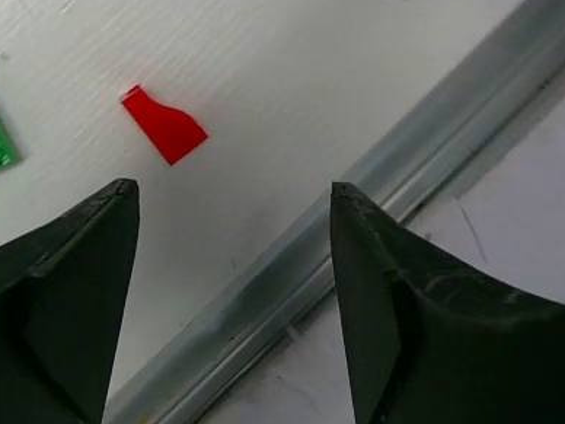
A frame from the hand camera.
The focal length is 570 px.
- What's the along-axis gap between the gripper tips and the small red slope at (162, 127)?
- 5.9 cm.
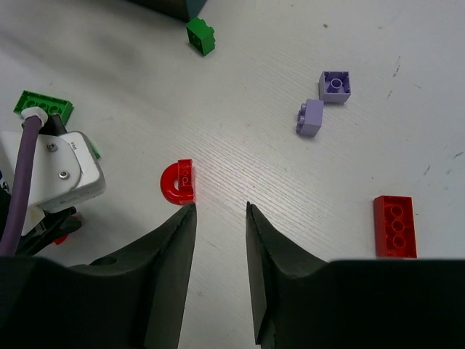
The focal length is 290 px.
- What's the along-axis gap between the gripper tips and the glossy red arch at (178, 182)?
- 11.6 cm.
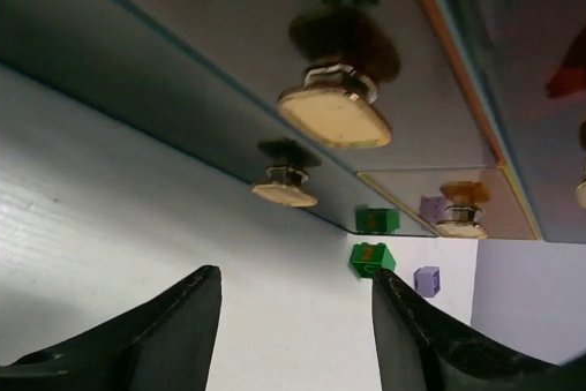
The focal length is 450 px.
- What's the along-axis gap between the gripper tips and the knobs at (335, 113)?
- 2.7 cm.
